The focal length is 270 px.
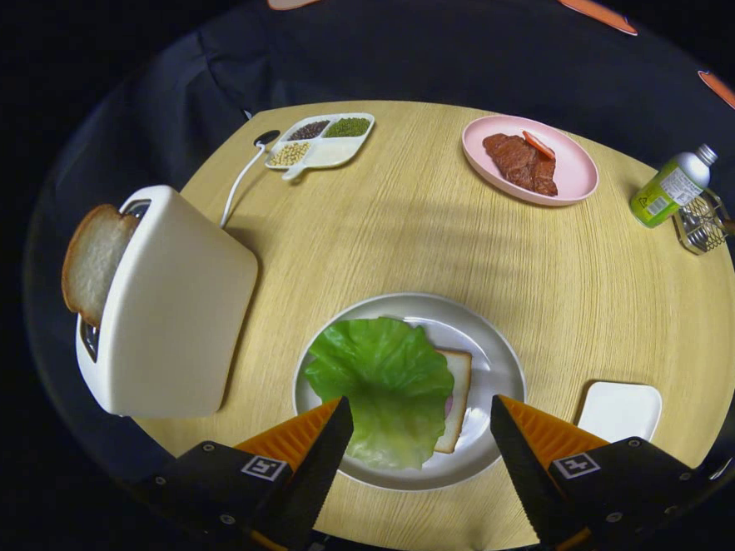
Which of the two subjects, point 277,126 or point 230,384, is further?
point 277,126

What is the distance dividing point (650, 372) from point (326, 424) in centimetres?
34.1

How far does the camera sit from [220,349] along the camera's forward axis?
240 millimetres

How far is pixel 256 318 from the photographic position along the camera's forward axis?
0.945 ft

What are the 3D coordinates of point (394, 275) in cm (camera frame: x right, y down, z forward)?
(2.8, -0.1, 27.8)

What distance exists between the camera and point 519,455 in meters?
0.075

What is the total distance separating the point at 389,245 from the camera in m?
0.295

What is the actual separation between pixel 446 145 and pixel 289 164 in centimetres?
23.4

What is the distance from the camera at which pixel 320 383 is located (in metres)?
0.219

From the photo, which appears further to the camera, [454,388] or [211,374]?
[211,374]

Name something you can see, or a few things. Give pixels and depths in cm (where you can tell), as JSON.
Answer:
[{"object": "round wooden table", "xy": [415, 233], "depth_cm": 29.5}, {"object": "white toaster", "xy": [170, 308]}, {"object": "bottom bread slice", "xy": [459, 399], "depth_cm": 19.9}, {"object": "white plate", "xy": [494, 358], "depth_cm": 20.8}, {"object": "pink plate", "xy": [569, 179], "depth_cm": 28.7}, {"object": "lettuce leaf", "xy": [386, 387], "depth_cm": 20.5}]

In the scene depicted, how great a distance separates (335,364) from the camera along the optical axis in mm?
222

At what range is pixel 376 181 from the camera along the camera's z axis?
33.9cm

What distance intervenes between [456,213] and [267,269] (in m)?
0.233

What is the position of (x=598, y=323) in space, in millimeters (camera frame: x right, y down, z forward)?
(241, 55, 209)

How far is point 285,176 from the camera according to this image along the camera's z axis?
0.351 m

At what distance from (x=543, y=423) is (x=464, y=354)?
127 mm

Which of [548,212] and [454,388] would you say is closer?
[454,388]
